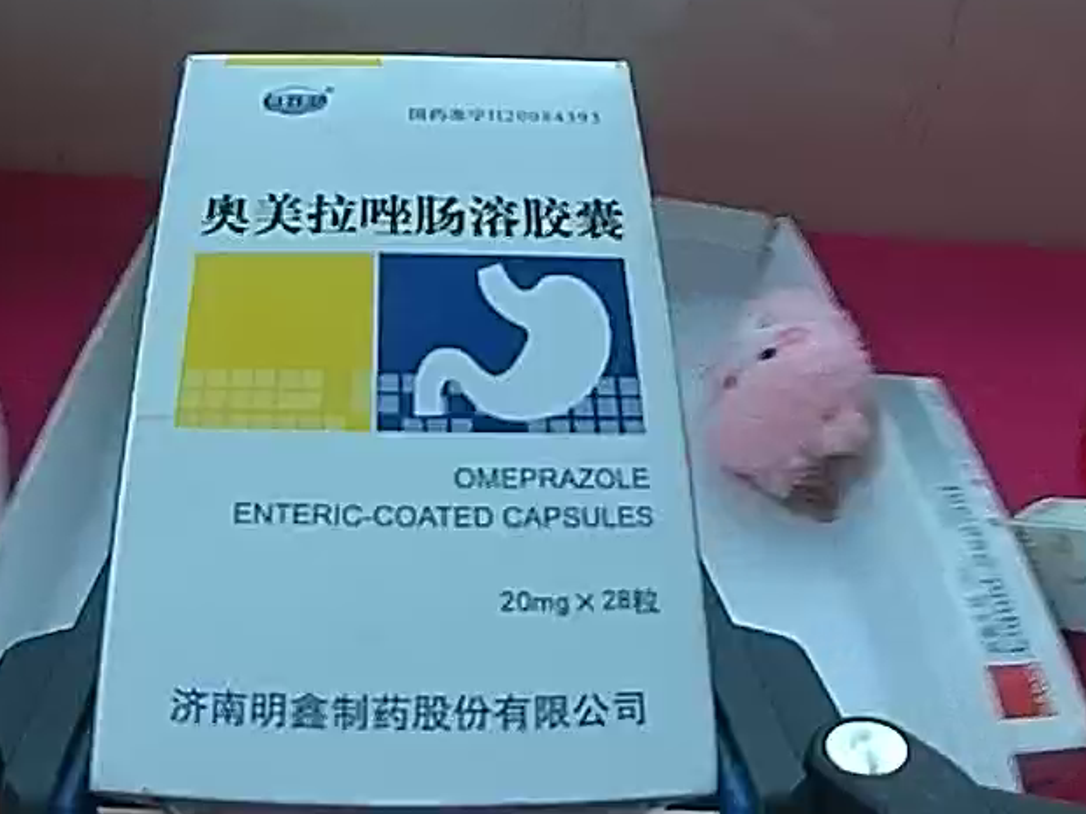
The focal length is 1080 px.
(1) Give a pixel on the pink plush pig, and its distance along the optical axis in cm. (Use "absent" if it's out of view.)
Solution: (x=790, y=394), 32.4 cm
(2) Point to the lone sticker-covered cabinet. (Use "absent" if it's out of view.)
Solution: absent
(3) Edge to edge, how wide is the white omeprazole box at (x=412, y=447)? (Use "absent" if it's out of view.)
Solution: ~4.8 cm
(4) Compute the depth of the shallow white tray at (x=869, y=624) in camera coordinates. (Use "absent" if it's out of view.)
Solution: ~29.4 cm
